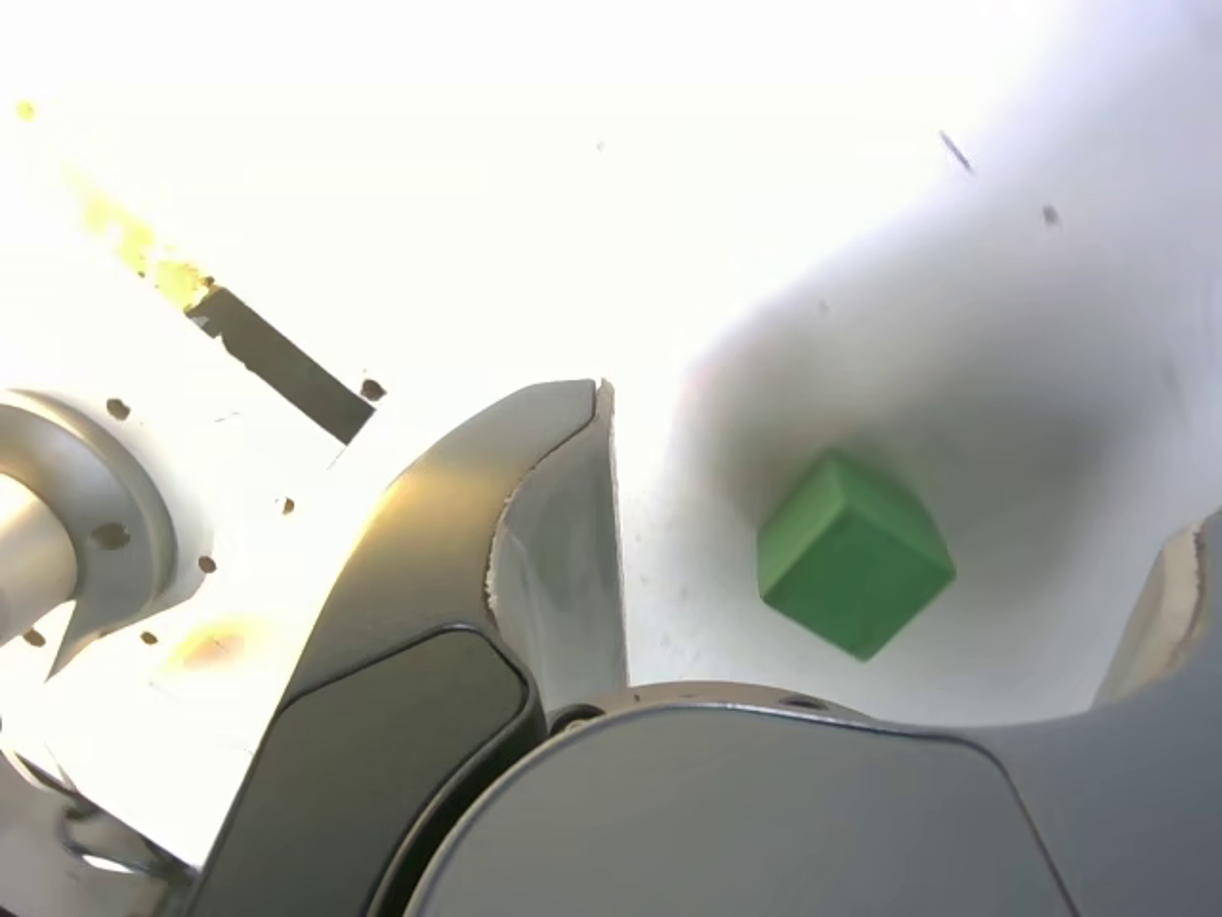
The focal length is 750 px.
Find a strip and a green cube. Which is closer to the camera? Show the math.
Strip: at (285, 365), depth ≈ 25.6 cm
Green cube: at (854, 554), depth ≈ 20.7 cm
Depths: 20.7 < 25.6
Closer: green cube
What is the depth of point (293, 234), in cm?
23.5
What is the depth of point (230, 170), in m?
0.230
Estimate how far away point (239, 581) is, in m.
0.303
